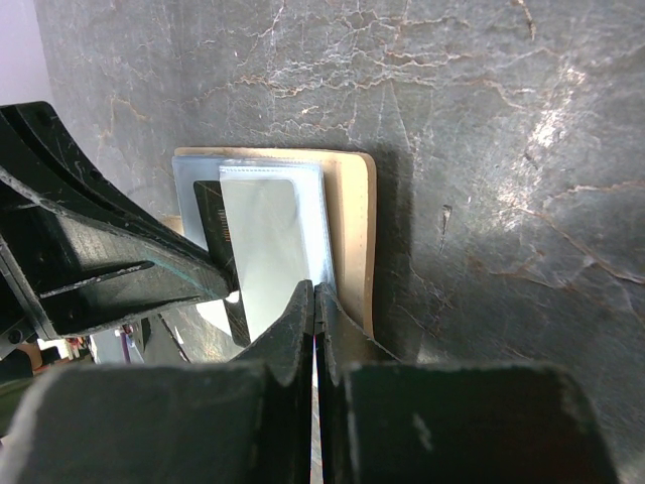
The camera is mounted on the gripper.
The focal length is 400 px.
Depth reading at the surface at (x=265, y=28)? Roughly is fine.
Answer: about 0.15 m
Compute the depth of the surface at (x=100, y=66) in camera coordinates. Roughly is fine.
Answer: about 0.32 m
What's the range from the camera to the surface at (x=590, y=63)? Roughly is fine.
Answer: about 0.07 m
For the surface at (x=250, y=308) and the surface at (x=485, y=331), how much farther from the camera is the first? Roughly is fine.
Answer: about 0.08 m
